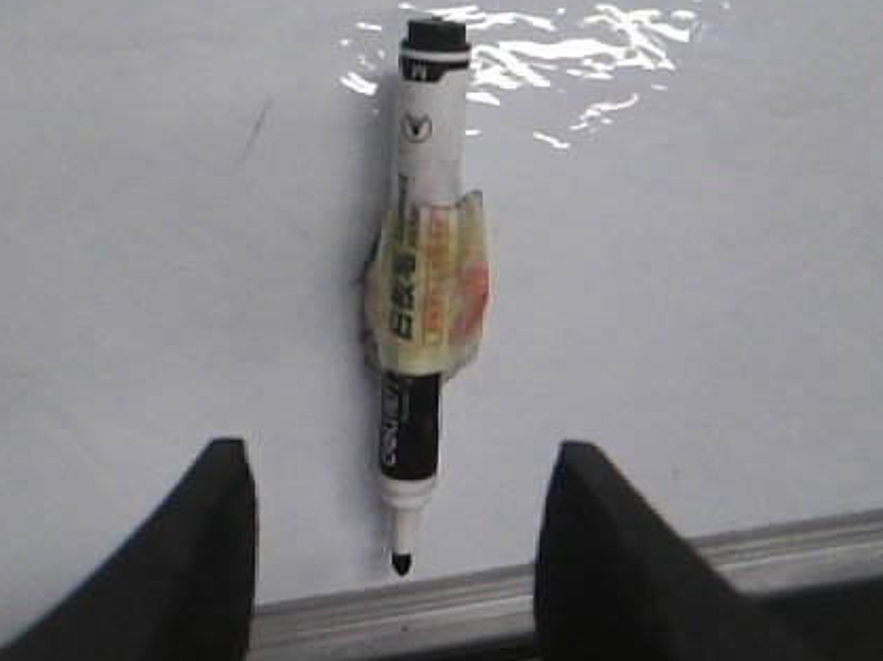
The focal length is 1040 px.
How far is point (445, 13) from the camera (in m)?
0.238
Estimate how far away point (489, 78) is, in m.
0.242
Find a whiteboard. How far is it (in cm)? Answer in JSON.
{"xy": [64, 13], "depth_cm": 22.8}
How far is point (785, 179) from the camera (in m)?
0.258
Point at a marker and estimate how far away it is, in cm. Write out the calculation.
Position in the image: (428, 270)
Edge pixels: (367, 296), (485, 296)
Apparent span = 485 − 367 = 118 px
Actual span ≈ 2.7 cm
Distance = focal length × actual span ÷ apparent span = 1040 × 2.7 ÷ 118 = 23.8 cm
